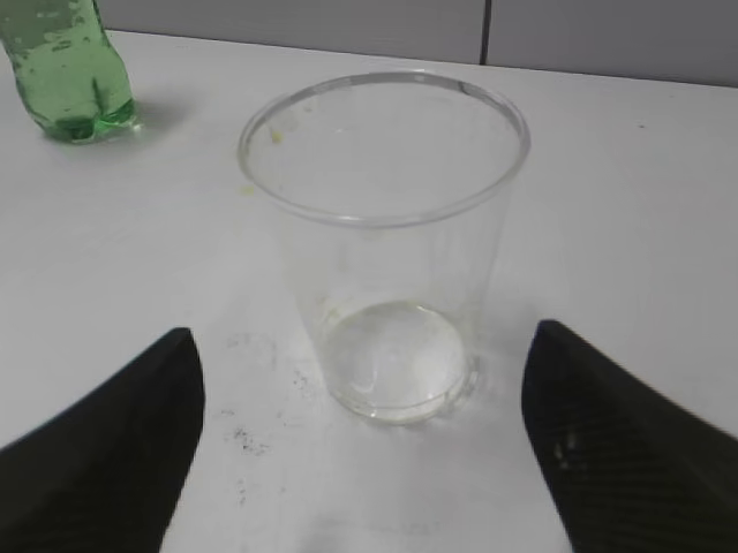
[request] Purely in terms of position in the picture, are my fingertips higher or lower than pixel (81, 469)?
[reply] higher
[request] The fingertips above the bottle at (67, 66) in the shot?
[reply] no
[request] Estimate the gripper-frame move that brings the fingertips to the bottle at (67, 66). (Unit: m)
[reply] left: 0.159 m, then up: 0.038 m, then forward: 0.234 m
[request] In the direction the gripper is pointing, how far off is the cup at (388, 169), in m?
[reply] 0.099 m
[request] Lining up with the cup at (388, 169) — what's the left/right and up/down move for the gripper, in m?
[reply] right: 0.010 m, then up: 0.017 m
